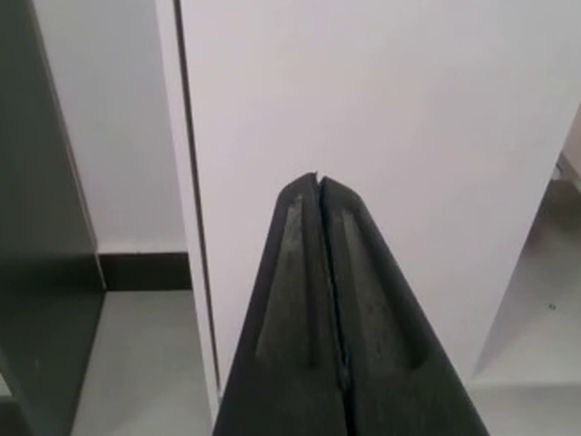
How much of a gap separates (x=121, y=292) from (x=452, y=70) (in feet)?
2.002

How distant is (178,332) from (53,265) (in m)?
0.215

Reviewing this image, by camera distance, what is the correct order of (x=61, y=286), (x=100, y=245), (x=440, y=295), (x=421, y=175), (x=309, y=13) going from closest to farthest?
(x=309, y=13) → (x=421, y=175) → (x=440, y=295) → (x=61, y=286) → (x=100, y=245)

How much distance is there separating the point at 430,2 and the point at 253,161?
0.478 feet

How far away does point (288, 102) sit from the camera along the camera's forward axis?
1.183 feet

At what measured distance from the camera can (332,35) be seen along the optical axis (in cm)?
33.5

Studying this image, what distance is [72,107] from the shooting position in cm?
64.5

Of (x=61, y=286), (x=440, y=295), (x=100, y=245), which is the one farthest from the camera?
(x=100, y=245)

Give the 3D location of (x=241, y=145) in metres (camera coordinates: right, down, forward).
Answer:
(-0.033, -0.047, 0.379)

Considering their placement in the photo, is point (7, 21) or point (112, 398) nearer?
point (7, 21)

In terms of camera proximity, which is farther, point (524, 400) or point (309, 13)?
point (524, 400)

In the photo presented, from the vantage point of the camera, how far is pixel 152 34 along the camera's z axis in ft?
1.954

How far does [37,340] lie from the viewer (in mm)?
579

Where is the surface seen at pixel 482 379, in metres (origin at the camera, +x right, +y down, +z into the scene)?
(0.190, 0.161, 0.580)

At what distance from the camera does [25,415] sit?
1.841 feet

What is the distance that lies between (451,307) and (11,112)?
0.428 metres

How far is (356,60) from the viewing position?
0.345 metres

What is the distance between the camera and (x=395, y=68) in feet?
1.149

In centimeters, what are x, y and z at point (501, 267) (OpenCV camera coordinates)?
(16.5, 3.9, 45.9)

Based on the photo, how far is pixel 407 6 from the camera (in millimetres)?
326

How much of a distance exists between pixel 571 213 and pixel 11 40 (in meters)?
0.661

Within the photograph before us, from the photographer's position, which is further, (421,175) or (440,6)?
(421,175)

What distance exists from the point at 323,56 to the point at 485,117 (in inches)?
4.48
